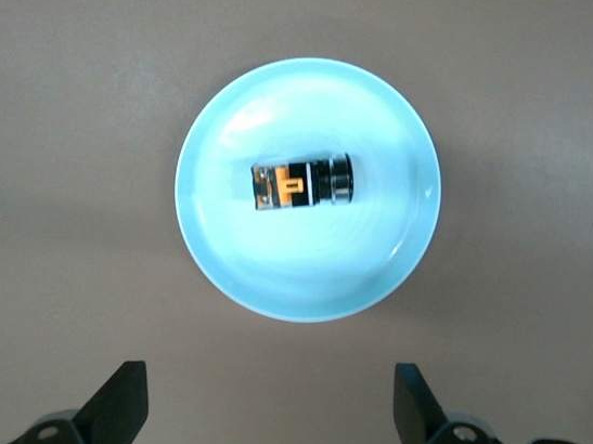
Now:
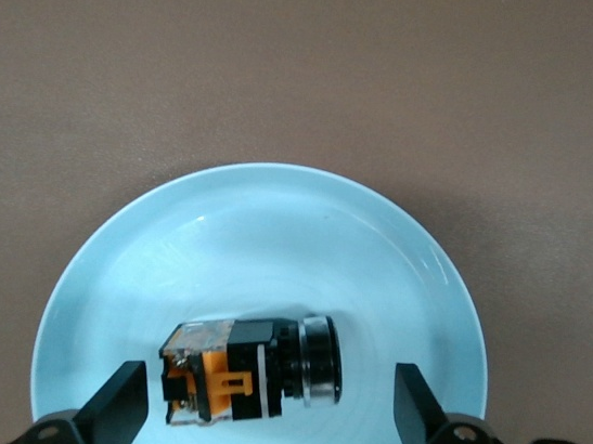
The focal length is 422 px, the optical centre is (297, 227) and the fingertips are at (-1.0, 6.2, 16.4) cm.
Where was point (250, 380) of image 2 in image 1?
[302, 183]
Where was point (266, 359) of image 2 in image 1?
[311, 171]
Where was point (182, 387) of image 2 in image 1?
[264, 188]
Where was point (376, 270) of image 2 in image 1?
[374, 125]
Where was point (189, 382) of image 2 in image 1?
[267, 186]
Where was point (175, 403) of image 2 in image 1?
[259, 197]
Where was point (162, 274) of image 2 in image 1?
[244, 132]
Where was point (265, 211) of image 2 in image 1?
[305, 90]
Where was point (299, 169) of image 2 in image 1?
[326, 62]
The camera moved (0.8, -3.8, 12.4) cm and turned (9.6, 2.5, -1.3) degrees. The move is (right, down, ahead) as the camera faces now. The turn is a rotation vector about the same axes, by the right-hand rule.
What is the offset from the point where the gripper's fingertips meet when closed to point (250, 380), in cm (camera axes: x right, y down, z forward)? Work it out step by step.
Same point in image 1: (302, 183)
Lens distortion: small
Without the rotation = (302, 183) rotated by (-9.6, -2.5, 1.3) degrees = (284, 254)
Shift in y = 254 - 380 = -126 px
Pixels from centre = 254 - 227 = 27 px
Depth = (focal length * move down - pixels from centre * move ahead) / shift = (422 * (-3.8) - 27 * 12.4) / (-126) = (-1603.6 - 334.8) / (-126) = -1938.4 / (-126) = 15.4 cm
Right of the camera = (x - centre x) * depth / focal length = (250 - 297) * 15.4 / 422 = -1.7 cm
Down from the camera = (y - centre y) * depth / focal length = (380 - 227) * 15.4 / 422 = 5.6 cm
From the fingertips = (right, down, depth) - fingertips = (-1.7, 5.6, 15.4) - (-1.0, 6.2, 16.4) = (-0.7, -0.6, -1.0) cm
Would the fingertips close on that exact spot? yes
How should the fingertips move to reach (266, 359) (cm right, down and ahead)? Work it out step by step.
Same point in image 1: (311, 171)
Lens distortion: small
Without the rotation = (311, 171) rotated by (-9.6, -2.5, 1.3) degrees = (293, 242)
Shift in y = 242 - 359 = -117 px
Pixels from centre = 242 - 227 = 15 px
Depth = (focal length * move down - pixels from centre * move ahead) / shift = (422 * (-3.8) - 15 * 12.4) / (-117) = (-1603.6 - 186) / (-117) = -1789.6 / (-117) = 15.3 cm
Right of the camera = (x - centre x) * depth / focal length = (266 - 297) * 15.3 / 422 = -1.1 cm
Down from the camera = (y - centre y) * depth / focal length = (359 - 227) * 15.3 / 422 = 4.8 cm
From the fingertips = (right, down, depth) - fingertips = (-1.1, 4.8, 15.3) - (-1.0, 6.2, 16.4) = (-0.1, -1.4, -1.1) cm
Would the fingertips close on that exact spot? maybe
